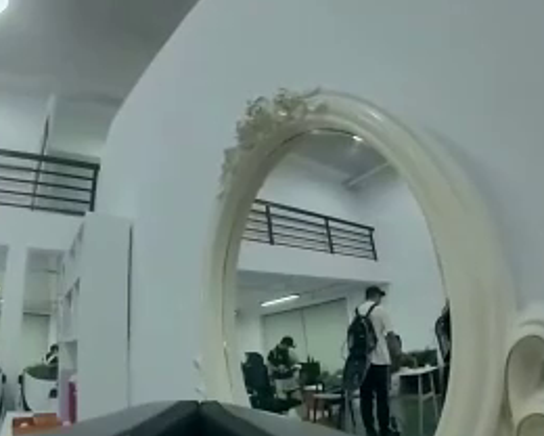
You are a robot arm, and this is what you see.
* **nearer to lens (point <103, 363> / point <327, 189>):** point <327, 189>
* **point <132, 281> observed depth:** 1.46 m
* **more remote of point <17, 317> and point <471, 428>:** point <17, 317>
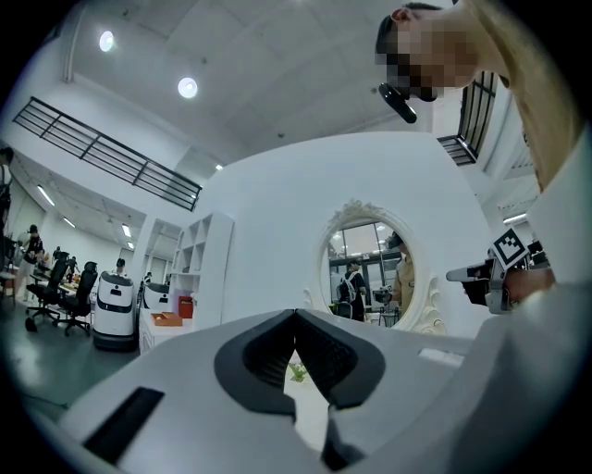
* **nearer to lens (point <343, 300> / point <332, 239>):** point <343, 300>
* **point <331, 200> observed depth:** 0.88 m
* **more remote of point <240, 218> and point <280, 286>:** point <240, 218>
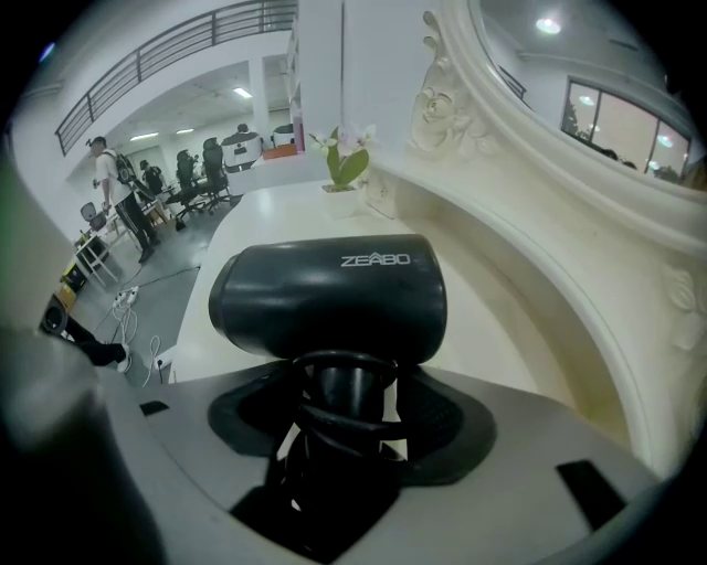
* **nearer to lens (point <218, 370> / the barrel seen at <330, 291>):** the barrel seen at <330, 291>
* **point <340, 233> observed depth:** 0.27 m
* **more remote of point <386, 204> and point <403, 247>:** point <386, 204>
